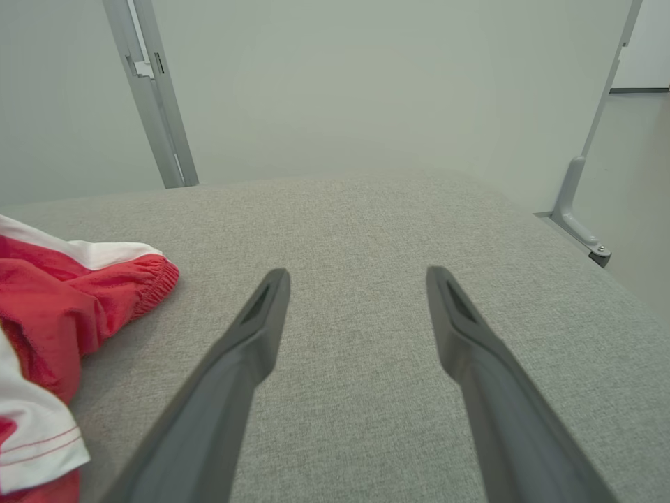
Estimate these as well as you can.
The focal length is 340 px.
Operator: How far is the spot at pixel 462,77 from me, looking through this camera in inches? A rough figure will do.
Robot: 28
Operator: Compare the spot at pixel 325,337 with the spot at pixel 362,481: which one is closer to the camera?
Robot: spot at pixel 362,481
Operator: The spot at pixel 306,105 vs the spot at pixel 21,268: how much deeper into the scene is the first in inches? A rough figure will do.
Robot: 20
Operator: What's the distance to the spot at pixel 407,477 from the camera position in inches? A rough figure will do.
Robot: 7
Operator: If I'm looking through this camera, how far away is the spot at pixel 91,356 in inches? A rough figure will do.
Robot: 9
Operator: distance the spot at pixel 306,105 and the spot at pixel 407,477
Give it in inches. A rough figure will do.
Robot: 26
